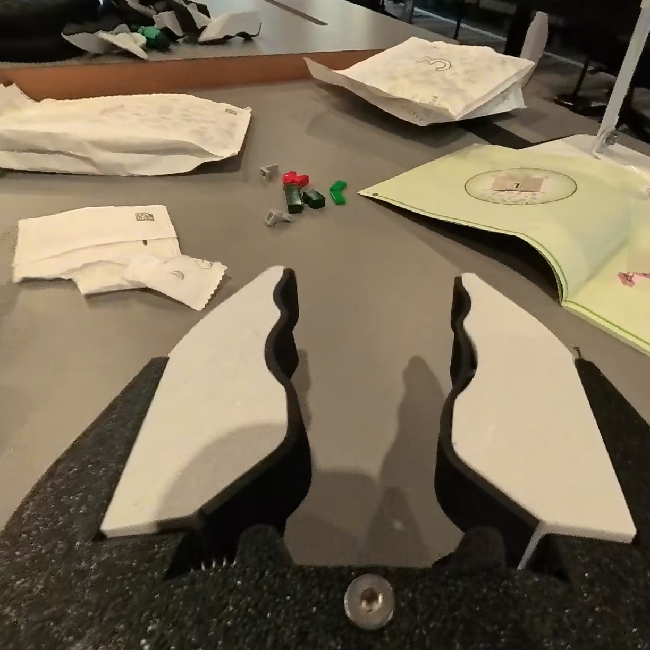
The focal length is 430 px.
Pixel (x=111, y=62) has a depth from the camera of 463 millimeters.
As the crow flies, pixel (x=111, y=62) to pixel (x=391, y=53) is 317 millimeters.
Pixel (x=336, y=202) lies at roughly 331 millimeters from the camera.
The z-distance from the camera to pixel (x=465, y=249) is 293 millimeters.
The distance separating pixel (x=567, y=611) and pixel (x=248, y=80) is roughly 593 millimeters.
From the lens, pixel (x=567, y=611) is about 47 millimeters away.
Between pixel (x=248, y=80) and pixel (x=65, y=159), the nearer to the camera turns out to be pixel (x=65, y=159).
